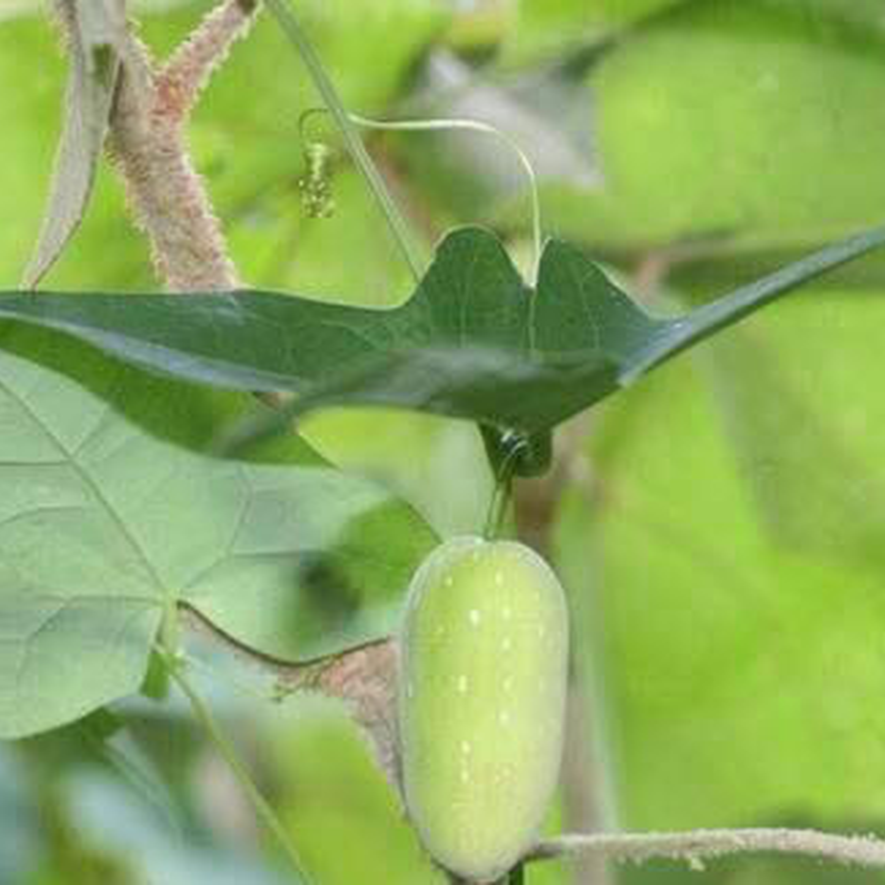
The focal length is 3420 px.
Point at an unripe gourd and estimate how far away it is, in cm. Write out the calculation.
Location: (480, 701)
Endpoints: (475, 880), (486, 543)
Size in the image = sqrt((486 - 475)**2 + (880 - 543)**2) = 337 px
Physical size ~ 4.1 cm
Depth = focal length * physical size / size in the image = 3420 * 4.1 / 337 = 41.6 cm
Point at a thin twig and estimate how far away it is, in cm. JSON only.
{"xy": [763, 842], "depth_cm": 42.3}
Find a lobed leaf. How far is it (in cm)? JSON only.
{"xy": [115, 521], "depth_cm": 45.3}
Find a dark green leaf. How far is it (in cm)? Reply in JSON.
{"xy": [426, 336], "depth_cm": 41.5}
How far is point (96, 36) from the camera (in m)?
0.429
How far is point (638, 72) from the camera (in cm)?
63.8
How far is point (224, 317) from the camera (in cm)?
40.6
